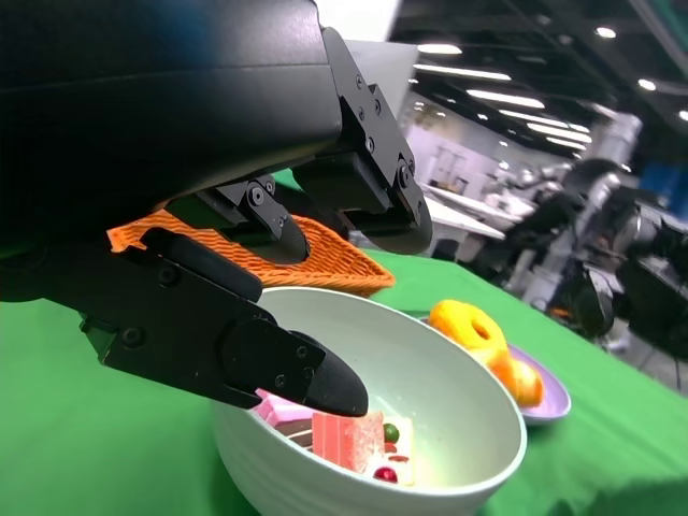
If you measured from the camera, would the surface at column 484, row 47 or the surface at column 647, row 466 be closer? surface at column 647, row 466
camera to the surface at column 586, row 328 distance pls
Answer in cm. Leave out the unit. 32
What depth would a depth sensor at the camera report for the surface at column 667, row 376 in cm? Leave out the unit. 315
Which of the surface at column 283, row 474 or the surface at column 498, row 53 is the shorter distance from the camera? surface at column 283, row 474
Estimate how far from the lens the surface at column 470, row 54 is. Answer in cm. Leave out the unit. 587
